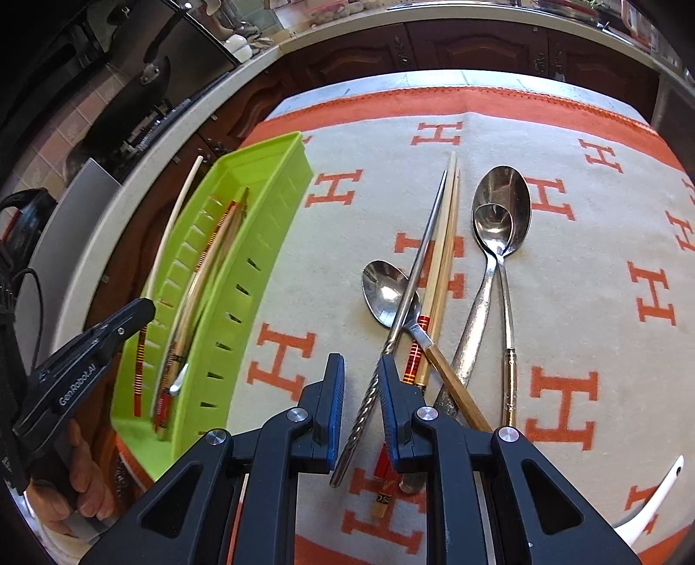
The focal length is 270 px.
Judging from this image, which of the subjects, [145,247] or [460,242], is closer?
[460,242]

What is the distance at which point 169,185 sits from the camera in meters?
0.346

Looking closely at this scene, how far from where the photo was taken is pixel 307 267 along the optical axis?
0.623ft

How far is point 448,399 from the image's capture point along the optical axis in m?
0.123

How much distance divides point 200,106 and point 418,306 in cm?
53.0

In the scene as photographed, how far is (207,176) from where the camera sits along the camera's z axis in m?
0.232

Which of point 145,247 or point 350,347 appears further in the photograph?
point 145,247

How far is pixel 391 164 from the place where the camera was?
0.211m

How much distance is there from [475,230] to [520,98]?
244 millimetres

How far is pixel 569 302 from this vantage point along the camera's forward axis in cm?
12.2

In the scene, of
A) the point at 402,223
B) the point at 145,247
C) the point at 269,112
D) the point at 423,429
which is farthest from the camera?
the point at 269,112

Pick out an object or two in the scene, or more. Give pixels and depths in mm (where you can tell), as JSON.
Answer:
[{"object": "small spoon", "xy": [385, 287], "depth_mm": 157}, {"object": "twisted metal chopstick", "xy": [421, 248], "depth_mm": 164}, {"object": "white ceramic spoon handle", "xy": [652, 504]}]

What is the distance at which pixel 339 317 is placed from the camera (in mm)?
165

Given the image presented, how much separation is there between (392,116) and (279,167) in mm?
158

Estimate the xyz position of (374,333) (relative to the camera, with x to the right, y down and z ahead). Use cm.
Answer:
(0.8, 2.1, 15.4)

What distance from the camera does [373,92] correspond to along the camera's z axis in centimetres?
30.1

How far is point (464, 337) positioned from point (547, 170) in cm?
16.4

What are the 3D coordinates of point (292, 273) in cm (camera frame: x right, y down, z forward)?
(-4.9, -1.8, 19.3)
